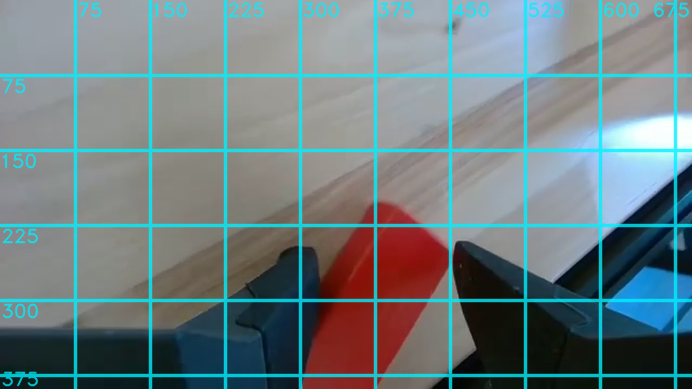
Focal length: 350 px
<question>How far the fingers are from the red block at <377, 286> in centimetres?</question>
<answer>I'd put it at 0.9 centimeters.</answer>
